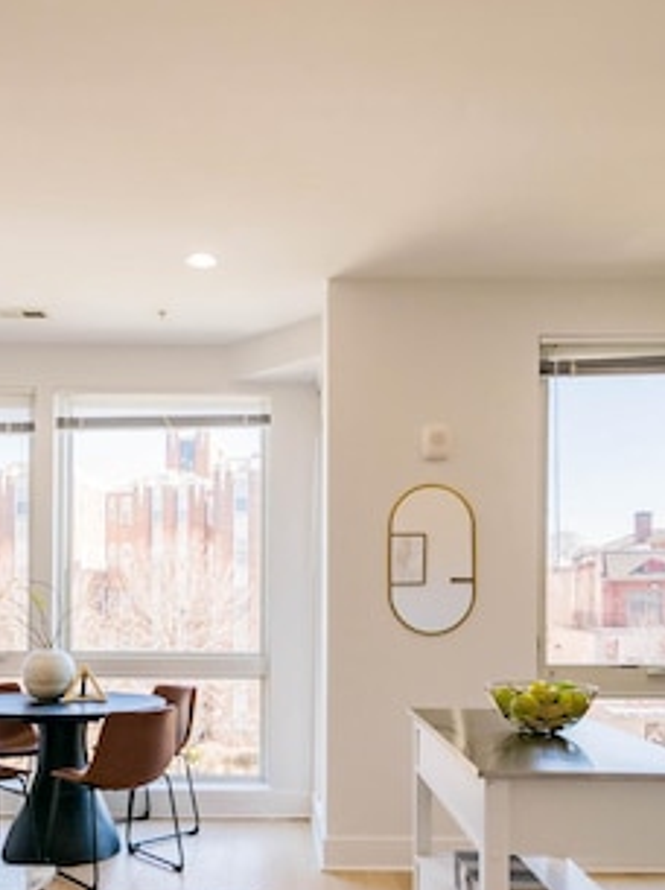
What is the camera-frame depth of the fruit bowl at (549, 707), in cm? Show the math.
Opposite edges: (489, 693), (596, 693)
True size across the view ≈ 29.8 cm
Size in pixels = 596 - 489 = 107 px
Focal length ≈ 920 px
Depth = focal length × true size / size in pixels = 920 × 29.8 / 107 = 256.2 cm
